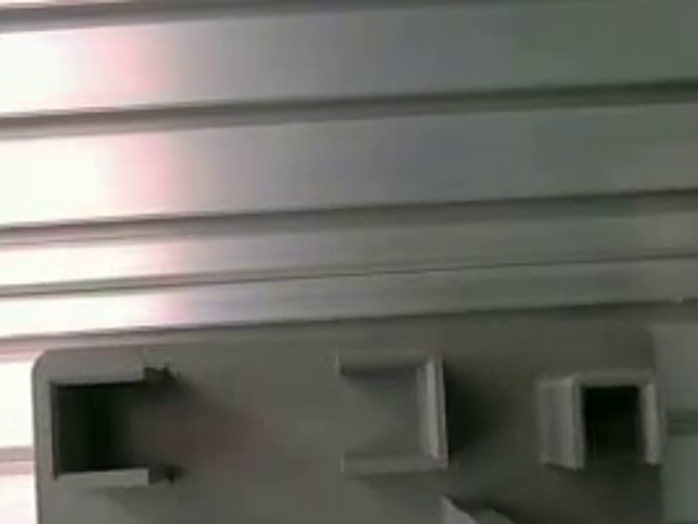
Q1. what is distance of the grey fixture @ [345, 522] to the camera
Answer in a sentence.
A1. In this image, the depth of the grey fixture @ [345, 522] is roughly 0.353 m.

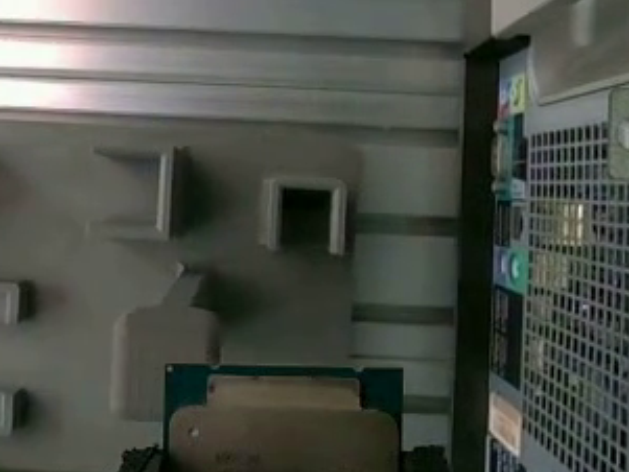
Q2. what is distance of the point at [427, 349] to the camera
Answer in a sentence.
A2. In this image, the depth of the point at [427, 349] is roughly 0.383 m.

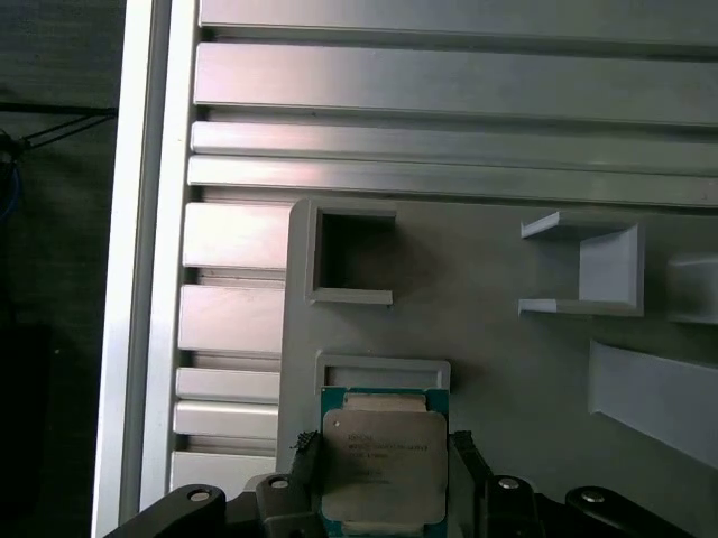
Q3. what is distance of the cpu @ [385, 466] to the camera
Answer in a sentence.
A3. In this image, the depth of the cpu @ [385, 466] is roughly 0.149 m.

